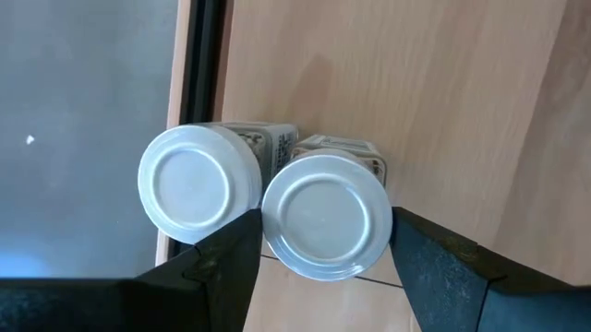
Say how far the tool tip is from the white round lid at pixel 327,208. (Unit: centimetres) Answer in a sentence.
The separation between the fingertips and the white round lid at pixel 327,208 measures 0.8 centimetres.
